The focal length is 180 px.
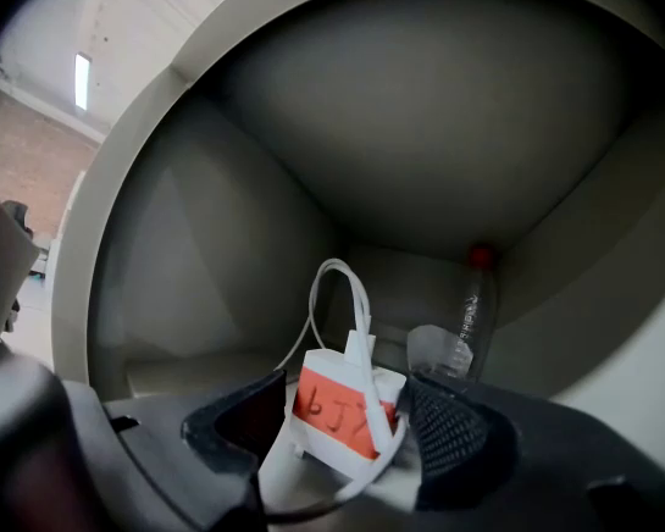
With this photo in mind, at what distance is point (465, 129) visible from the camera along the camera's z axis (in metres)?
0.088

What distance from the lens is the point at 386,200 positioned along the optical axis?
21.2 centimetres

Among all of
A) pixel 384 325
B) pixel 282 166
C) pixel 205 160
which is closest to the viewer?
pixel 205 160

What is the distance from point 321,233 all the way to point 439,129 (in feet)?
0.776

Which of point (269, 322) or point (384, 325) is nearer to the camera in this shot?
point (269, 322)

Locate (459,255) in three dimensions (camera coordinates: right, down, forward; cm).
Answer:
(21.1, -2.0, 26.9)

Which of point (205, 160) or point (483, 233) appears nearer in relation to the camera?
point (205, 160)

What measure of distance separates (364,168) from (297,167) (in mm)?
83

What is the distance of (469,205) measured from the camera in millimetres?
152

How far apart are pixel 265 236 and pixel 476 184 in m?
0.221

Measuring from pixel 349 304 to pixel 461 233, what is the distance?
0.247 metres

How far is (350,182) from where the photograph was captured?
202 mm

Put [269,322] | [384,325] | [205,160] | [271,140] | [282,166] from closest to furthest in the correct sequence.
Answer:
[205,160], [271,140], [282,166], [269,322], [384,325]

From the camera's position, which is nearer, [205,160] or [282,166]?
[205,160]

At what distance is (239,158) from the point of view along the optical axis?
16.2cm

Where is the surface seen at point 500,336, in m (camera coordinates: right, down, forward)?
(0.189, 0.076, 0.151)

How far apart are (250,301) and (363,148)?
20.2cm

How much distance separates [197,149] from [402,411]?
230 millimetres

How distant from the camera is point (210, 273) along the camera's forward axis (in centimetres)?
16.2

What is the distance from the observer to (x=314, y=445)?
0.071m

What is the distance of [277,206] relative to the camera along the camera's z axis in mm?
220

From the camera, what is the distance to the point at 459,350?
0.194m

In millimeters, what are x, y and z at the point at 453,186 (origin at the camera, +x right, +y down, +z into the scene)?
(107, -74, 141)
